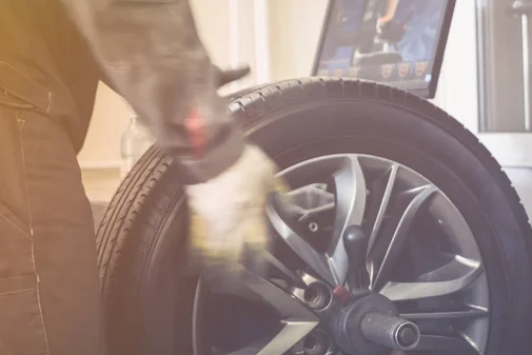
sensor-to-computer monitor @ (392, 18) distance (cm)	227
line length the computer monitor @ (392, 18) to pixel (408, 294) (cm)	75
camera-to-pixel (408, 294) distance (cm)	169
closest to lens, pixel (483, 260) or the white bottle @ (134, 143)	pixel (483, 260)
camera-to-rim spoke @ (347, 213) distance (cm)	168
